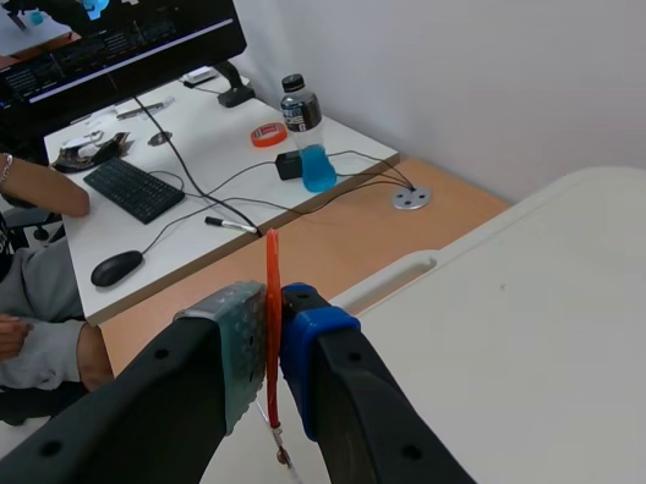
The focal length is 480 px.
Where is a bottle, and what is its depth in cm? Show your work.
Location: (302, 113)
Endpoints: (292, 74), (321, 191)
Size in pixels = √((321 - 292)² + (191 - 74)²) = 121 px
Actual size ≈ 22.6 cm
Depth = focal length × actual size / size in pixels = 480 × 22.6 / 121 = 89.7 cm
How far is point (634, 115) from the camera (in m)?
0.548
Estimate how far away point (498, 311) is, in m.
0.370
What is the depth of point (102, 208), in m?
1.163
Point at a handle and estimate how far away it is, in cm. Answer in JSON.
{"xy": [403, 271], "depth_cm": 44.0}
